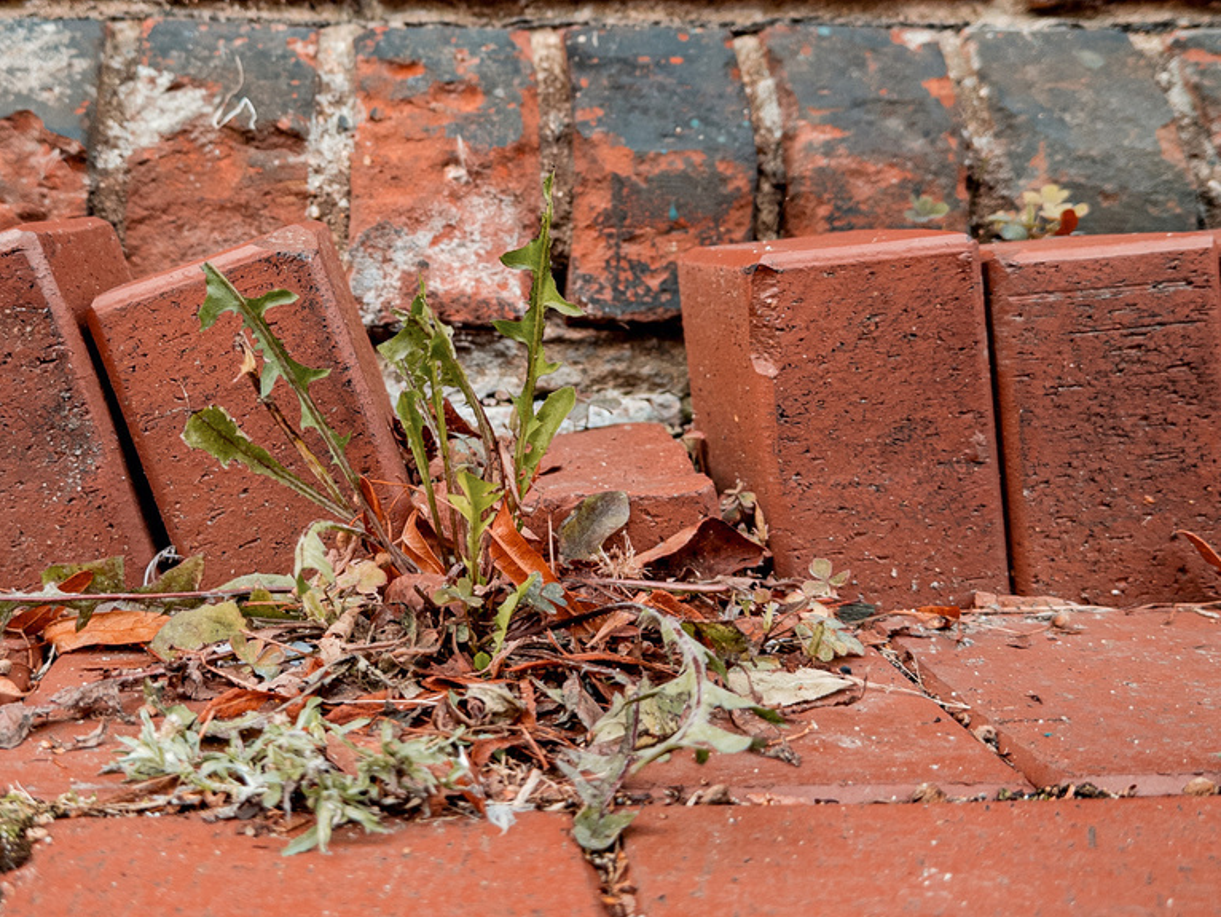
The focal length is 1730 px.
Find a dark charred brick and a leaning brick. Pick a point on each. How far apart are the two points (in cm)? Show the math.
Dark charred brick: pixel (657, 161), depth ≈ 66.7 cm
Leaning brick: pixel (855, 405), depth ≈ 55.9 cm
Offset in the image plane ≈ 10.1 cm
Depth offset = 66.7 - 55.9 = 10.8 cm
Total distance = √(offset in the image plane² + depth offset²) = √(10.1² + 10.8²) = 14.8 cm
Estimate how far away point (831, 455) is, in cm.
56.0
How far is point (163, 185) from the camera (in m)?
0.67
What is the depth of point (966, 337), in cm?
55.7
